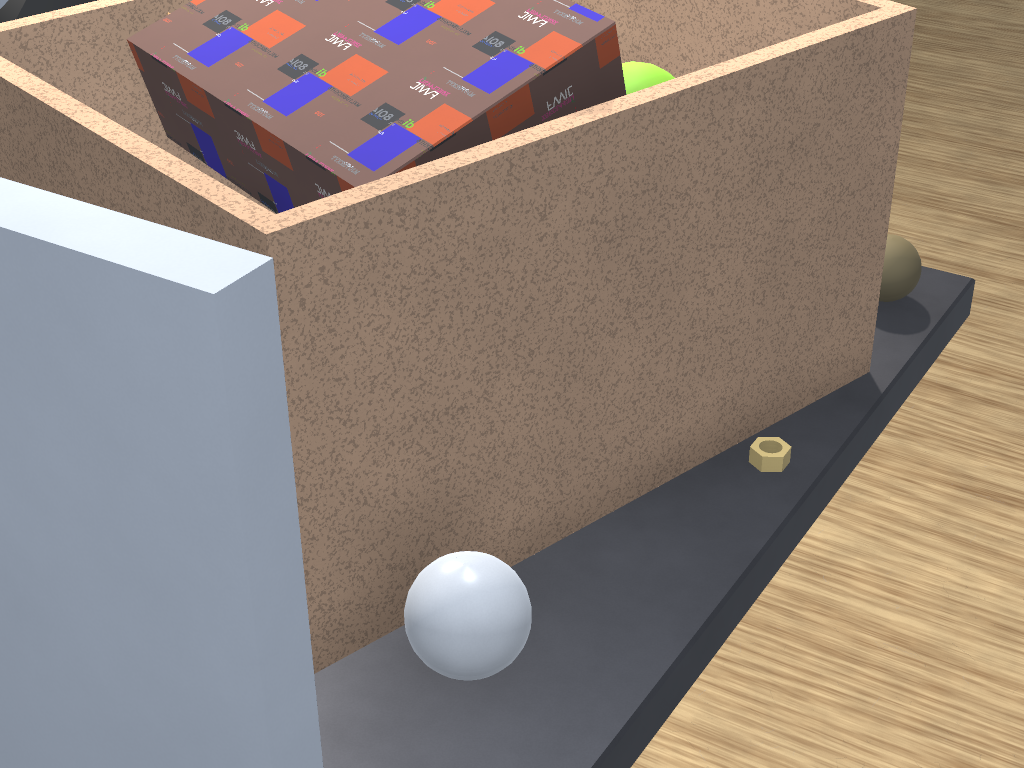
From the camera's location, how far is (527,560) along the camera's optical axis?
30.32 inches

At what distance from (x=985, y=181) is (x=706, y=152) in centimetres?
214.6

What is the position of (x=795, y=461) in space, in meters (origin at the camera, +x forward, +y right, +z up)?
(0.842, 0.154, -0.042)

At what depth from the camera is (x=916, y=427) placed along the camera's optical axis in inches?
81.33

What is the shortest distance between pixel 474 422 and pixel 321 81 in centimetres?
17.2

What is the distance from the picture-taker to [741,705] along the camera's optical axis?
1.618 m

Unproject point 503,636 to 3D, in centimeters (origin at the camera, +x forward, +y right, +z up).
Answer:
(66.8, -0.4, -10.9)

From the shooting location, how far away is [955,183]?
273.2 cm

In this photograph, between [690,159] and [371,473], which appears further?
[690,159]

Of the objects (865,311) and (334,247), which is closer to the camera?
(334,247)

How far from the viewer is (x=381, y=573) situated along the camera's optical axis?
70.4 cm

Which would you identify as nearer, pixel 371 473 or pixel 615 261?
pixel 371 473

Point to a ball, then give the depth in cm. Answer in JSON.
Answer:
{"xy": [467, 615], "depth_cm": 66.3}

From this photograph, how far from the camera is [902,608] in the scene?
1749 millimetres

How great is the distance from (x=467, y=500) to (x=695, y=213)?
0.177 metres

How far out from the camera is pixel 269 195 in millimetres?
746

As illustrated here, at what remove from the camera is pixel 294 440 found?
0.636 metres

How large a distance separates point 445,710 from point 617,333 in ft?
0.648
